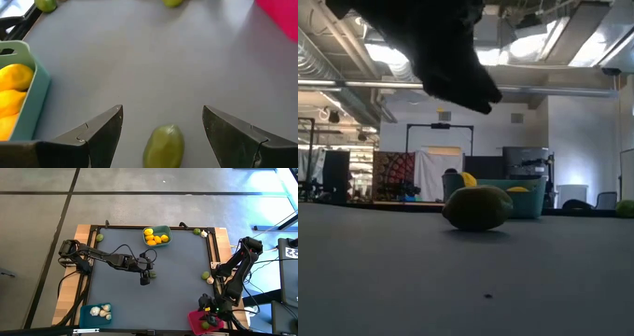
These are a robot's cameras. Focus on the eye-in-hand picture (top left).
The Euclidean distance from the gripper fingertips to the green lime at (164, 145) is 93 mm.
